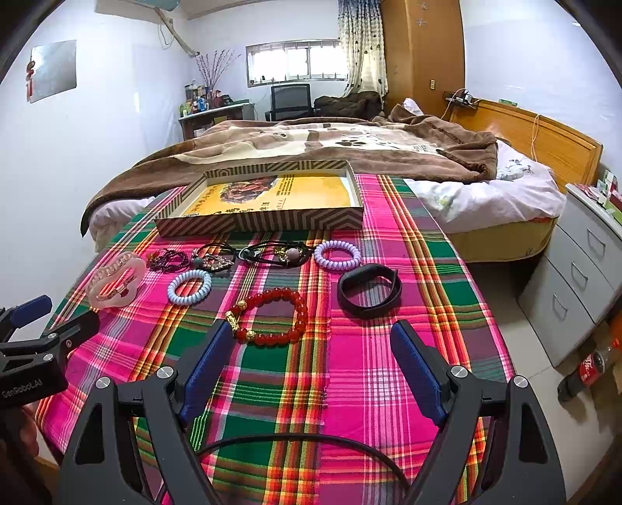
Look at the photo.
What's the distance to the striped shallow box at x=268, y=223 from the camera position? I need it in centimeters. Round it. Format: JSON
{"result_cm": 32}
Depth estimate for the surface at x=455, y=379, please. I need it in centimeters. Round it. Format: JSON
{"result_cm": 7}
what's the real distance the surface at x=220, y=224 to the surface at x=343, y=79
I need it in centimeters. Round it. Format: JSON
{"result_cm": 272}
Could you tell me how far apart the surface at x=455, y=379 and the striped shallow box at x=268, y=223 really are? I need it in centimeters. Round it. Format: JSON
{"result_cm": 29}
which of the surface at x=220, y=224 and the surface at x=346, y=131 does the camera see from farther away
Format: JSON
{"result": "surface at x=346, y=131"}
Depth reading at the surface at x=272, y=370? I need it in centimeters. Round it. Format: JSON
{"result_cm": 17}
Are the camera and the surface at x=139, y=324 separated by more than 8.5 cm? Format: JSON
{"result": true}
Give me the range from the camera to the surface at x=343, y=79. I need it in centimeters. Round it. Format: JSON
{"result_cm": 211}
